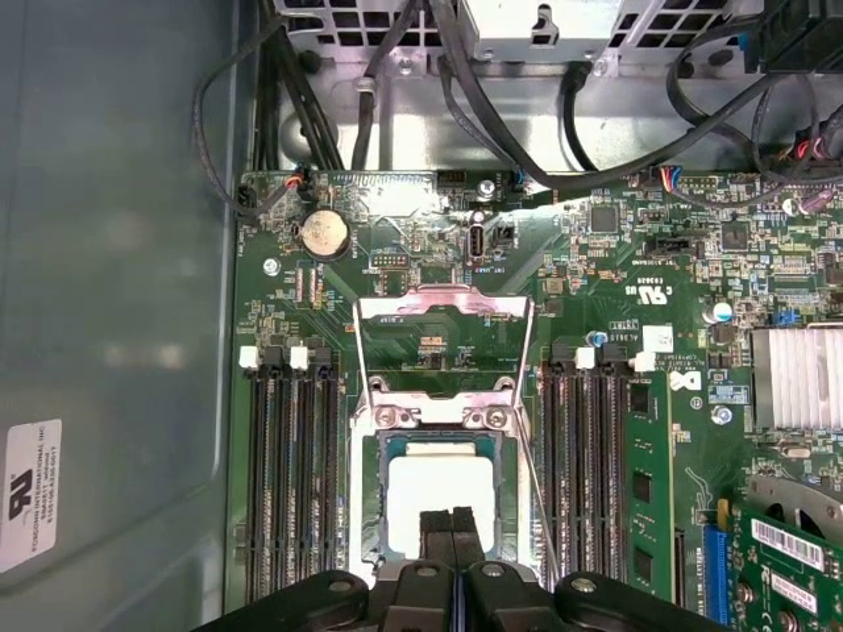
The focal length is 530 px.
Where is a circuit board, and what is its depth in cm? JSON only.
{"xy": [646, 431], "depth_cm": 20.3}
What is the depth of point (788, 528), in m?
0.172
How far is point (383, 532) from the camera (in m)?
0.215
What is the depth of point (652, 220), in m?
0.231
